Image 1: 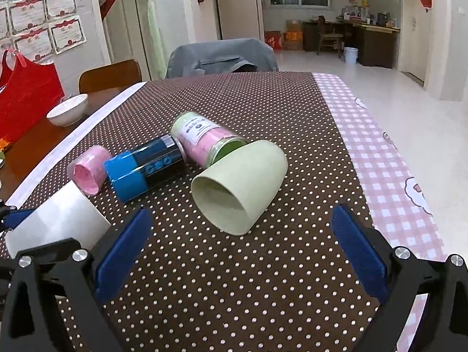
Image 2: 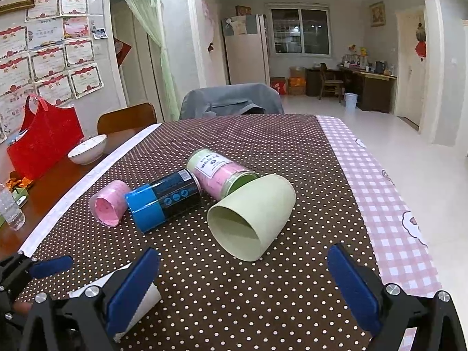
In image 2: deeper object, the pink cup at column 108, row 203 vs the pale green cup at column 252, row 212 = pink cup
